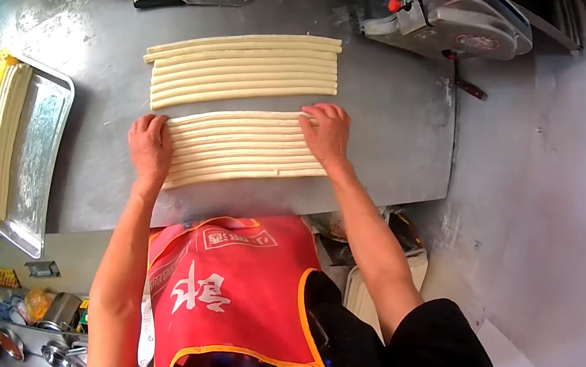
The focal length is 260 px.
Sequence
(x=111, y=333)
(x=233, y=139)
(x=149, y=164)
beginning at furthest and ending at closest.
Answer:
(x=233, y=139) → (x=149, y=164) → (x=111, y=333)

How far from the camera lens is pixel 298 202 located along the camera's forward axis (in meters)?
0.638

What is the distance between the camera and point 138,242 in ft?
1.196

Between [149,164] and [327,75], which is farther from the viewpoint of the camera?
[327,75]

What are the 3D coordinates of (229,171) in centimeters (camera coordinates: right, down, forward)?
(-13.7, -2.7, 56.3)

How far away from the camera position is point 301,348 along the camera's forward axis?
21.9 centimetres

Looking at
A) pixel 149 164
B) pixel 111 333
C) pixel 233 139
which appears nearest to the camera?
pixel 111 333

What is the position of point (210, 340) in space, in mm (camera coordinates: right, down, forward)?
(-68, 129, 183)

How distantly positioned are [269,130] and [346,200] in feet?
0.726

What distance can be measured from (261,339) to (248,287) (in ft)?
0.319

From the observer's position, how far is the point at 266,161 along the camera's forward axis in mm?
572

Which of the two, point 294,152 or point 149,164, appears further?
point 294,152

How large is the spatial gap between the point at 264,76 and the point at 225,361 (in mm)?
502

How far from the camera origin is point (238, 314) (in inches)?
9.65

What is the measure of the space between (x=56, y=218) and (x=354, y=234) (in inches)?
28.80

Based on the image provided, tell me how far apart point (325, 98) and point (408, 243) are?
0.643 m

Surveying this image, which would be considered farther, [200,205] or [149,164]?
[200,205]

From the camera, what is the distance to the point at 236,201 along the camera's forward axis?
1.962 feet

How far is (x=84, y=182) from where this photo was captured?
469mm

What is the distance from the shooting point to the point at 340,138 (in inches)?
20.85

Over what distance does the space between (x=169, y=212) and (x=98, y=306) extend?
0.317 meters

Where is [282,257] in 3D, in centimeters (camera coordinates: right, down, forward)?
(-1.6, 11.3, 39.7)

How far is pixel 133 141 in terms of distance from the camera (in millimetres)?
436
